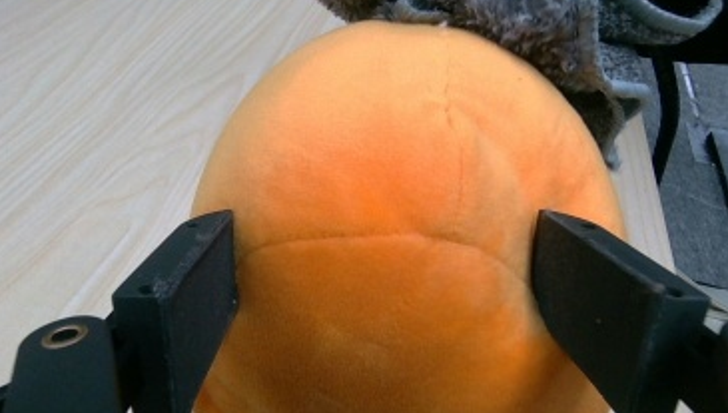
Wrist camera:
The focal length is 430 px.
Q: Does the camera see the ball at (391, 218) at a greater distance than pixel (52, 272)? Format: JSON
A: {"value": false}
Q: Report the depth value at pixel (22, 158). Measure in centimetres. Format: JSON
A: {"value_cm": 22}
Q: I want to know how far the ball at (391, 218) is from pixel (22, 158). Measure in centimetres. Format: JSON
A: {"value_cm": 23}
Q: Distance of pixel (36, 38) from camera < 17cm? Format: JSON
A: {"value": false}
